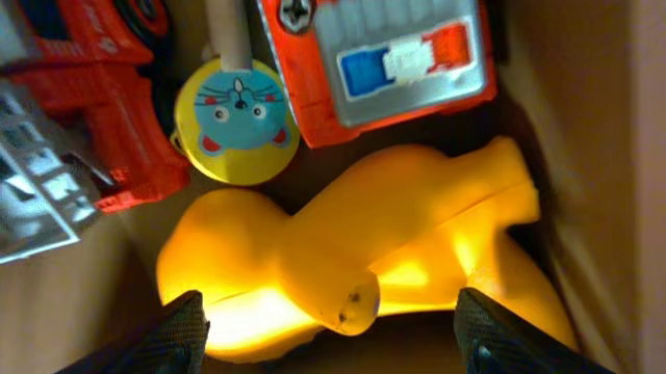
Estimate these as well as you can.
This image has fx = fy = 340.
Hauling the yellow toy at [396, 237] over to the red vehicle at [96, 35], which side of the yellow toy is the trailing side, right or left?
Options: right | left
right
Assuming the lens faces south, is the yellow toy west or east of the red vehicle?
Options: east | west
west
